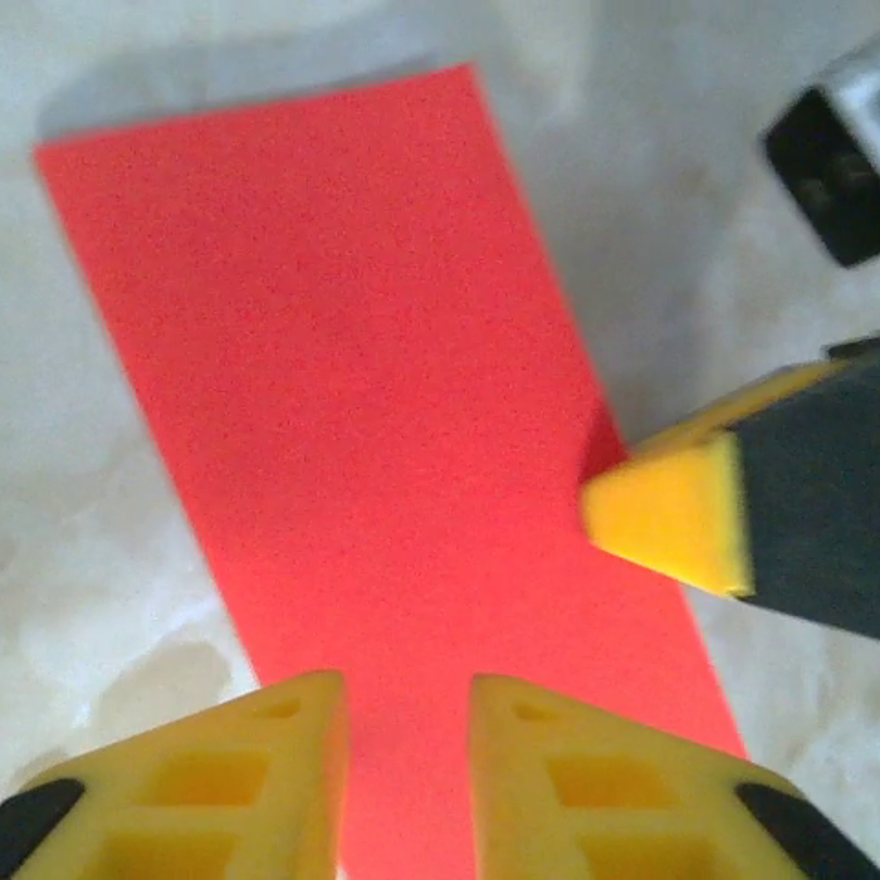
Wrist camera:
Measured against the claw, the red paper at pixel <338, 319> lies left.
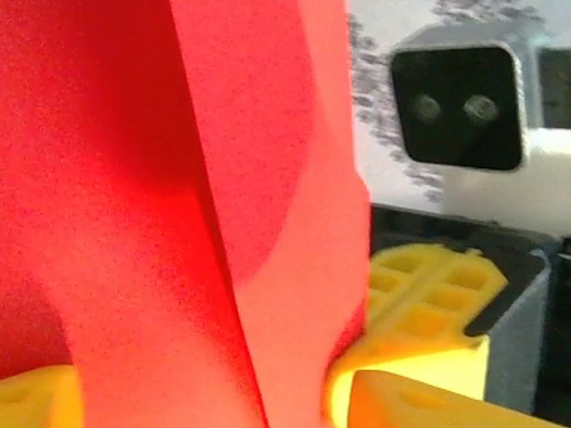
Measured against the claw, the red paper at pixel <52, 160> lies left.
